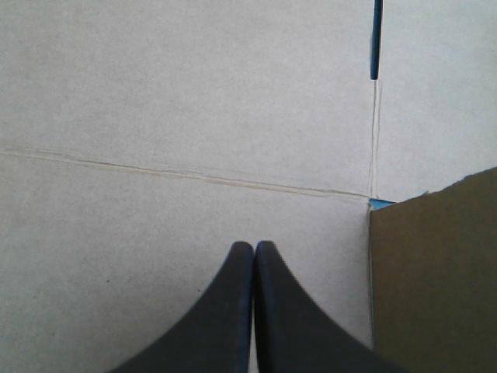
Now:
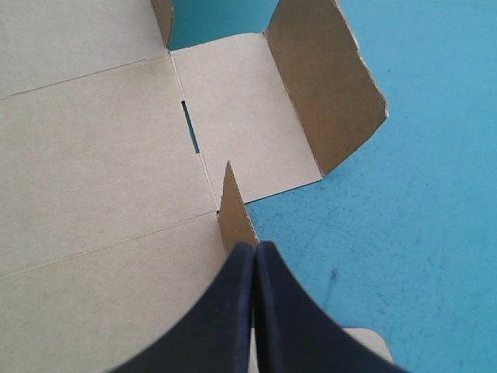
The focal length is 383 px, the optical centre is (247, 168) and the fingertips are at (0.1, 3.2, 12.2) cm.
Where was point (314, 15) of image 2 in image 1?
out of view
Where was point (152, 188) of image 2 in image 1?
[273, 105]
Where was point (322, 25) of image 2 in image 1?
out of view
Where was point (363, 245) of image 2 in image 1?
out of view
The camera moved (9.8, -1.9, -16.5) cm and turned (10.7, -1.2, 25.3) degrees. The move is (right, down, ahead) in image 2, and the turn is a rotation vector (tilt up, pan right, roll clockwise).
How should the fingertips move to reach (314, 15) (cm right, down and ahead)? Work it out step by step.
Same point in image 1: out of view, so can't triangulate
Depth ~ 32.1 cm
Right of the camera = (x - centre x) * depth / focal length = (314 - 247) * 32.1 / 383 = 5.6 cm
Down from the camera = (y - centre y) * depth / focal length = (15 - 168) * 32.1 / 383 = -12.8 cm
From the fingertips = (right, down, depth) - fingertips = (5.6, -12.8, 32.1) - (0.1, 3.2, 12.2) = (5.5, -16.0, 19.9) cm
Is that point where the fingertips would close? no
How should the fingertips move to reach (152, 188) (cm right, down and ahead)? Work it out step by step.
Same point in image 1: (273, 105)
Lens distortion: small
Without the rotation = (273, 105) rotated by (-10.7, 1.2, -25.3) degrees = (267, 168)
Shift in x = 267 - 152 = 115 px
Pixels from centre = 267 - 247 = 20 px
Depth = (focal length * move right - pixels from centre * move ahead) / shift = (383 * 9.8 - 20 * (-16.5)) / 115 = (3753.4 - (-330)) / 115 = 4083.4 / 115 = 35.5 cm
Right of the camera = (x - centre x) * depth / focal length = (152 - 247) * 35.5 / 383 = -8.8 cm
Down from the camera = (y - centre y) * depth / focal length = (188 - 168) * 35.5 / 383 = 1.9 cm
From the fingertips = (right, down, depth) - fingertips = (-8.8, 1.9, 35.5) - (0.1, 3.2, 12.2) = (-8.9, -1.3, 23.3) cm
Is that point where the fingertips would close? no
